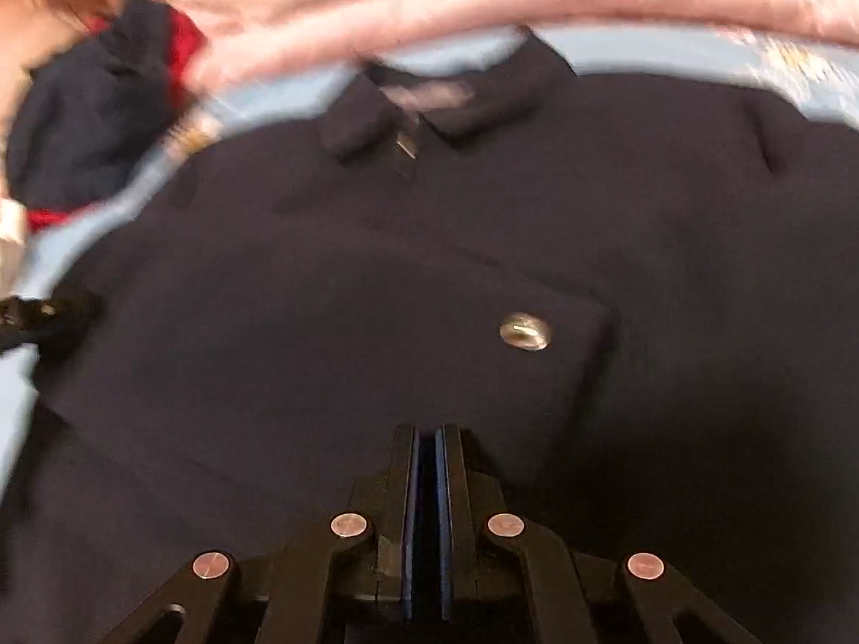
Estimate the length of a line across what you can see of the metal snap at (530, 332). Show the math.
Actual span: about 1.7 cm
Edges: (500, 325), (550, 338)
Span in the image = sqrt((550 - 500)^2 + (338 - 325)^2) = 52 px
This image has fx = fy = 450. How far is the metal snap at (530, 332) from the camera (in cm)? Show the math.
Distance from the camera = focal length * actual span / span in the image = 450 * 1.7 / 52 = 14.7 cm
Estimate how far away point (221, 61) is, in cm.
41.1
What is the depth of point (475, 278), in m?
0.161
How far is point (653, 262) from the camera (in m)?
0.157
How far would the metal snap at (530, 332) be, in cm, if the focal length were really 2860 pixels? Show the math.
Distance from the camera = focal length * actual span / span in the image = 2860 * 1.7 / 52 = 93.5 cm
